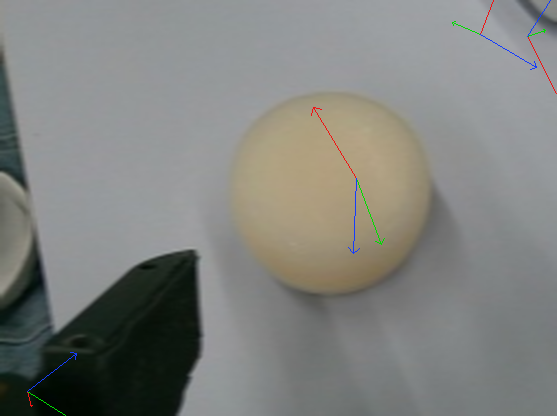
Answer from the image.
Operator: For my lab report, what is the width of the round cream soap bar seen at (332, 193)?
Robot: 2.5 inches.
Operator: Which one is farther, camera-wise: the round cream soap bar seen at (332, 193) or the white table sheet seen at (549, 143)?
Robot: The white table sheet.
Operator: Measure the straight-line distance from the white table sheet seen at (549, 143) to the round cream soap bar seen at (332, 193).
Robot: 4.1 inches.
